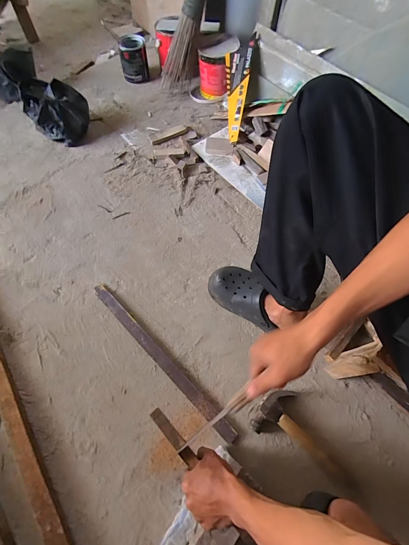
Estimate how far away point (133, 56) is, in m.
1.034
